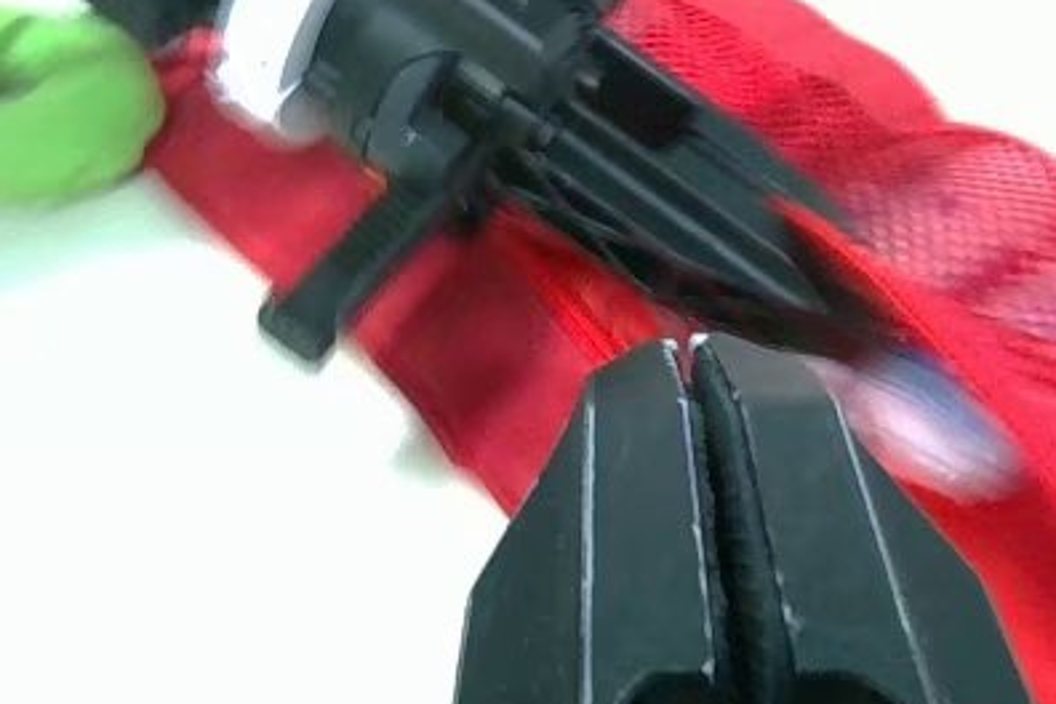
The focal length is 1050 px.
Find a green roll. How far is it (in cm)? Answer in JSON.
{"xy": [14, 105], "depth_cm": 23.2}
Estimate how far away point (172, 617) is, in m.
0.185
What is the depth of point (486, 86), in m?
0.171
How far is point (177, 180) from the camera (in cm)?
25.4
